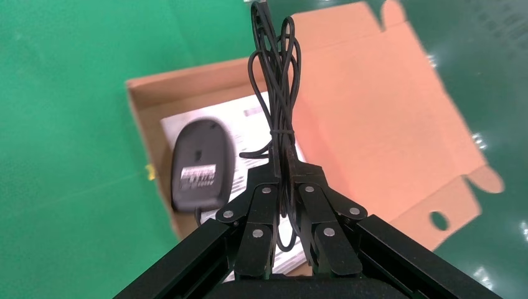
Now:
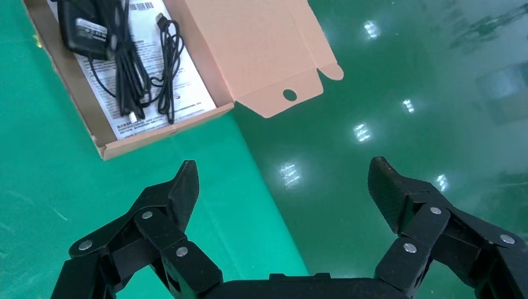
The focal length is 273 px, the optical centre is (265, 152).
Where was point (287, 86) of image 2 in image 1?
[433, 207]
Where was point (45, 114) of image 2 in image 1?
hidden
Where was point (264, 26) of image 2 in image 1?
[403, 129]
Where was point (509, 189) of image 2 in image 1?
out of view
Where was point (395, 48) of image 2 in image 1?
out of view
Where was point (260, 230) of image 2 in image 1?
out of view
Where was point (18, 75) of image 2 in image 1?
[127, 221]
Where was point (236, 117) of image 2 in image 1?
hidden
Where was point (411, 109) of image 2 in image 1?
out of view
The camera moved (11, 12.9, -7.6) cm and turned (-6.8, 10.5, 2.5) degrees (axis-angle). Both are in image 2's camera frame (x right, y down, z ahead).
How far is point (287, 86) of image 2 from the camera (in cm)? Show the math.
Match in image 1: (433, 207)
Lens distortion: small
Corrected for the turn = (433, 207) rotated by (6.8, -10.5, -2.5) degrees = (370, 165)
Shift in x = 370 - 287 = 83 px
Pixels from centre = 370 - 265 = 105 px
Depth = (focal length * move right - pixels from centre * move ahead) / shift = (273 * 11 - 105 * (-7.6)) / 83 = (3003 - (-798)) / 83 = 3801 / 83 = 45.8 cm
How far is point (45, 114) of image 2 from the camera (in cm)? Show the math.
Match in image 1: hidden, so can't triangulate
Depth ~ 30.7 cm
